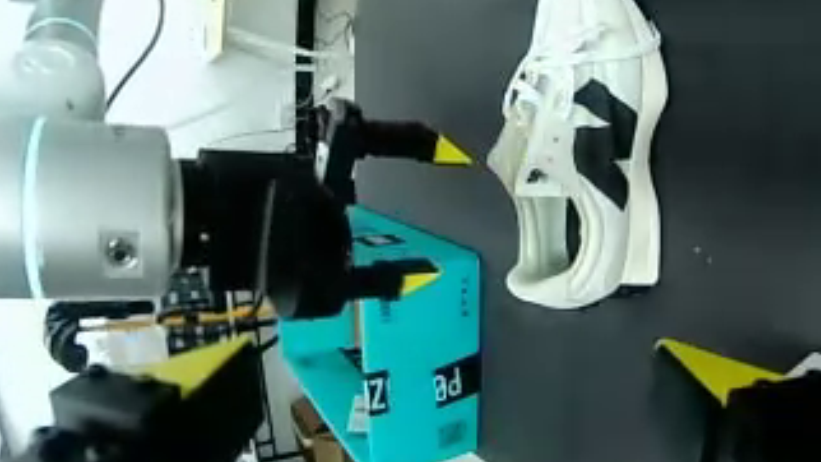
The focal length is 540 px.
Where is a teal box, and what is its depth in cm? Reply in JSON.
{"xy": [388, 371], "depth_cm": 57.8}
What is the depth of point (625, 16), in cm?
40.1
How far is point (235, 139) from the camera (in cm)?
315.6
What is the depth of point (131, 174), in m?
0.225
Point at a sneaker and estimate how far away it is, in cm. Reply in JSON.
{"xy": [585, 95], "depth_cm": 40.2}
